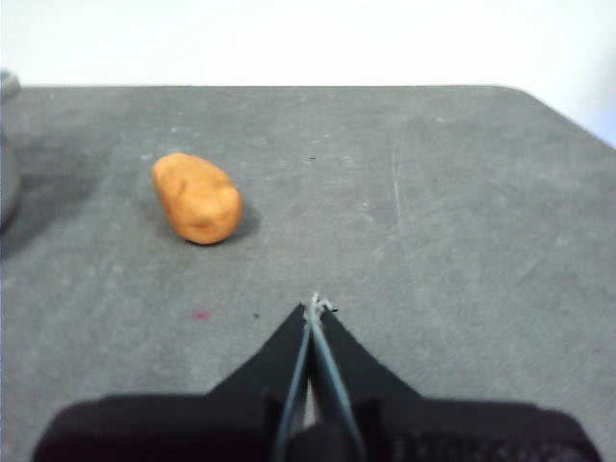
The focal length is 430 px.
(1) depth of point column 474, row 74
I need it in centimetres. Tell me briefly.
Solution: Maybe 73.2 centimeters.
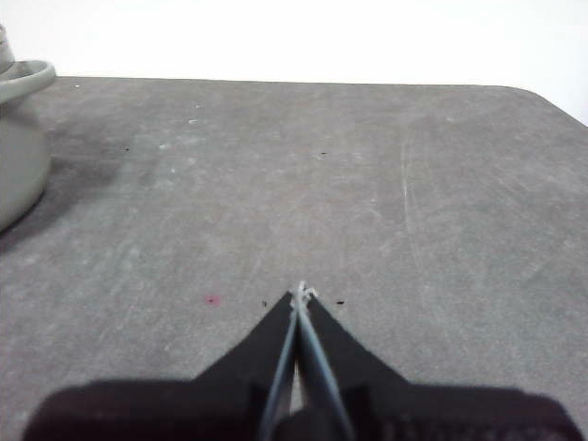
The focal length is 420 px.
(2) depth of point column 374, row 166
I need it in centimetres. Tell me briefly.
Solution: Maybe 47.1 centimeters.
